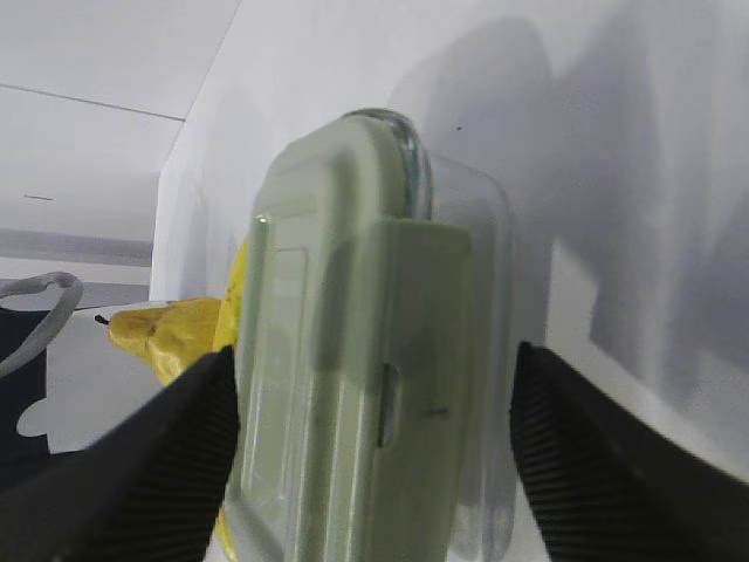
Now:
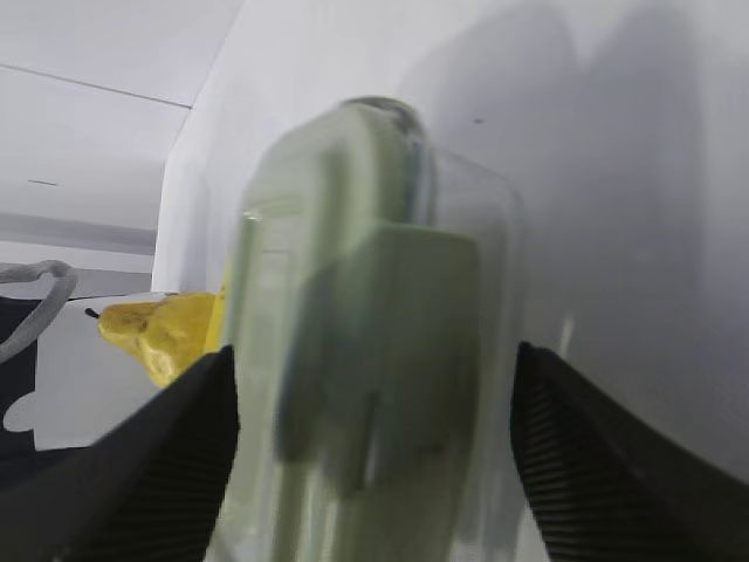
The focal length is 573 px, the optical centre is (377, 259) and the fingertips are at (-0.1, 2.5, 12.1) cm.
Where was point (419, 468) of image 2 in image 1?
[428, 430]
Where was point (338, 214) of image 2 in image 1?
[348, 213]
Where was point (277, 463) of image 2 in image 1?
[305, 427]
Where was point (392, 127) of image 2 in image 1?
[391, 135]
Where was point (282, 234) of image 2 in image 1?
[295, 233]
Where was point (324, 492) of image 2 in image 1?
[349, 450]
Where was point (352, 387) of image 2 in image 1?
[369, 359]
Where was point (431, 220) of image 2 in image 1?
[429, 215]
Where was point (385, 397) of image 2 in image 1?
[397, 368]
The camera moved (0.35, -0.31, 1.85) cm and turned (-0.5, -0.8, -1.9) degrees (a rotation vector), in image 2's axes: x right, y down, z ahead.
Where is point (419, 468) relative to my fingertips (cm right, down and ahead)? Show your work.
Same point in image 1: (428, 430)
Lens distortion: small
Without the rotation = (428, 430) rotated by (0.5, 0.8, 1.9) degrees = (430, 427)
Shift in y = 427 − 468 = -41 px
Pixels from centre = 427 − 259 = 168 px
Depth = (focal length × move down − pixels from centre × move ahead) ÷ shift = (573 × (-0.31) − 168 × 1.85) ÷ (-41) = (-177.63 − 310.8) ÷ (-41) = -488.43 ÷ (-41) = 11.9 cm
Right of the camera = (x − centre x) × depth ÷ focal length = (419 − 377) × 11.9 ÷ 573 = 0.9 cm
Down from the camera = (y − centre y) × depth ÷ focal length = (468 − 259) × 11.9 ÷ 573 = 4.3 cm
Offset = (right, down, depth) − fingertips = (0.9, 4.3, 11.9) − (-0.1, 2.5, 12.1) = (1.0, 1.8, -0.2) cm
Between the fingers? maybe
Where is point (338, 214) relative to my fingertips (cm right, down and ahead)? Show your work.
Same point in image 1: (348, 213)
Lens distortion: small
Without the rotation = (348, 213) rotated by (0.5, 0.8, 1.9) degrees = (358, 207)
Shift in x = 358 − 338 = 20 px
Pixels from centre = 358 − 377 = -19 px
Depth = (focal length × move right − pixels from centre × move ahead) ÷ shift = (573 × 0.35 − (-19) × 1.85) ÷ 20 = (200.55 − (-35.15)) ÷ 20 = 235.7 ÷ 20 = 11.8 cm
Right of the camera = (x − centre x) × depth ÷ focal length = (338 − 377) × 11.8 ÷ 573 = -0.8 cm
Down from the camera = (y − centre y) × depth ÷ focal length = (214 − 259) × 11.8 ÷ 573 = -0.9 cm
Offset = (right, down, depth) − fingertips = (-0.8, -0.9, 11.8) − (-0.1, 2.5, 12.1) = (-0.7, -3.4, -0.3) cm
Between the fingers? no
